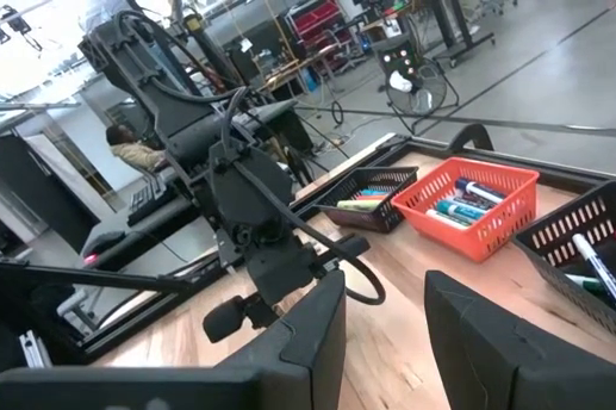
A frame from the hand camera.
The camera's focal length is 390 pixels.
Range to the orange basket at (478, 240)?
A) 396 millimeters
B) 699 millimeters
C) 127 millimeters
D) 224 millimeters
A
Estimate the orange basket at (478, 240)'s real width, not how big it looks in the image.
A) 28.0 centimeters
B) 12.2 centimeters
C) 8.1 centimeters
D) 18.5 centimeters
B
